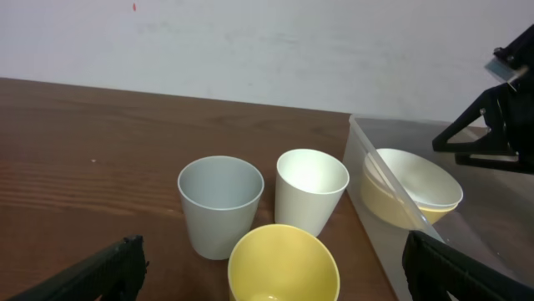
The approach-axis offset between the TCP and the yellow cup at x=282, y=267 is 90 mm.
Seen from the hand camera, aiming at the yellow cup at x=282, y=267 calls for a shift down.
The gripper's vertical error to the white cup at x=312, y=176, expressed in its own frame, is 97 mm down.
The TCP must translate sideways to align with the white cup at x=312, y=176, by 51 mm right.
